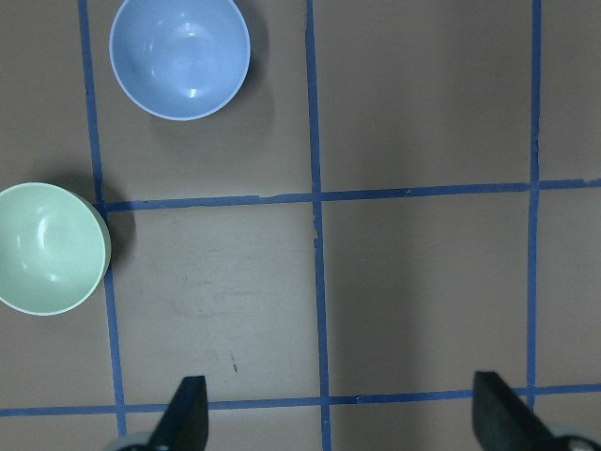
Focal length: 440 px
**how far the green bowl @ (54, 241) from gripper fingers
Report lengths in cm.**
43.7 cm

